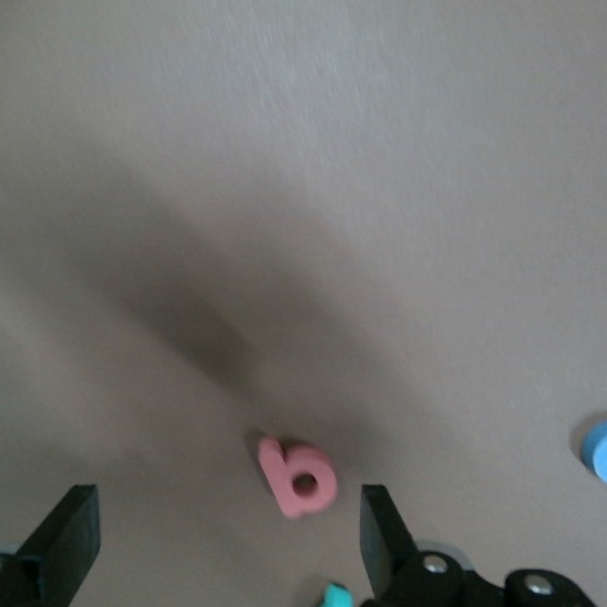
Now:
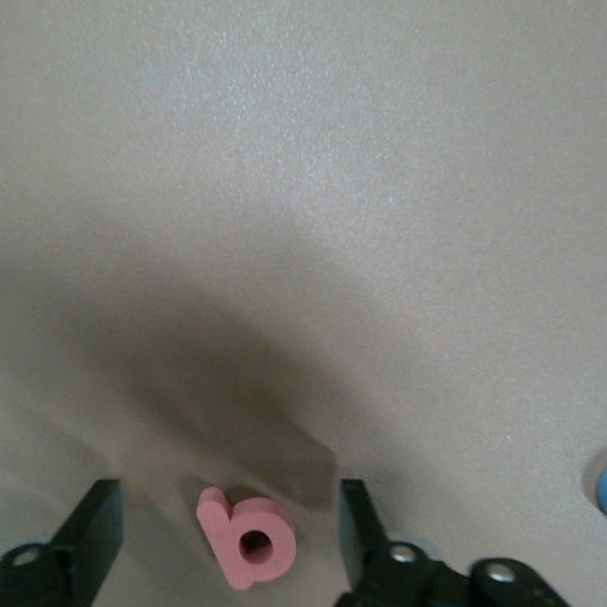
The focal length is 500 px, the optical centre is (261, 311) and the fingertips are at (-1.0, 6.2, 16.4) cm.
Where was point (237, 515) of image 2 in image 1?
[290, 460]
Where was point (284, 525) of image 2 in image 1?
[327, 468]
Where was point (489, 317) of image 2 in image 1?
[487, 292]
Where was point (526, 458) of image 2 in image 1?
[524, 420]
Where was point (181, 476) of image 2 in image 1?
[244, 427]
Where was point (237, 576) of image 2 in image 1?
[290, 508]
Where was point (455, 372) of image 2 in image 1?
[467, 347]
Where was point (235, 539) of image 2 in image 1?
[288, 478]
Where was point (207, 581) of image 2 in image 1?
[264, 511]
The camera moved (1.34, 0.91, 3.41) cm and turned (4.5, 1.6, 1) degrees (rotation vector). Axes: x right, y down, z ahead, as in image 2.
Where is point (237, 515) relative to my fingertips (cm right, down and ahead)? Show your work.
Same point in image 1: (290, 460)
Lens distortion: small
With the camera's turn undone = (290, 460) rotated by (-4.5, -1.6, -1) degrees = (280, 503)
Disparity in x = 280 − 237 = 43 px
Pixels from centre = 280 − 261 = 19 px
Depth = (focal length × move right − pixels from centre × move ahead) / disparity = (500 × 1.34 − 19 × 3.41) / 43 = (670 − 64.79) / 43 = 605.21 / 43 = 14.1 cm
Right of the camera = (x − centre x) × depth / focal length = (237 − 261) × 14.1 / 500 = -0.7 cm
Down from the camera = (y − centre y) × depth / focal length = (515 − 311) × 14.1 / 500 = 5.8 cm
Offset = (right, down, depth) − fingertips = (-0.7, 5.8, 14.1) − (-1.0, 6.2, 16.4) = (0.3, -0.4, -2.3) cm
Would the fingertips close on that exact spot? yes
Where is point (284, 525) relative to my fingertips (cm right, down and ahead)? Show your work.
Same point in image 1: (327, 468)
Lens distortion: small
With the camera's turn undone = (327, 468) rotated by (-4.5, -1.6, -1) degrees = (318, 511)
Disparity in x = 318 − 284 = 34 px
Pixels from centre = 318 − 261 = 57 px
Depth = (focal length × move right − pixels from centre × move ahead) / disparity = (500 × 1.34 − 57 × 3.41) / 34 = (670 − 194.37) / 34 = 475.63 / 34 = 14.0 cm
Right of the camera = (x − centre x) × depth / focal length = (284 − 261) × 14.0 / 500 = 0.6 cm
Down from the camera = (y − centre y) × depth / focal length = (525 − 311) × 14.0 / 500 = 6.0 cm
Offset = (right, down, depth) − fingertips = (0.6, 6.0, 14.0) − (-1.0, 6.2, 16.4) = (1.6, -0.2, -2.4) cm
Would the fingertips close on that exact spot? yes
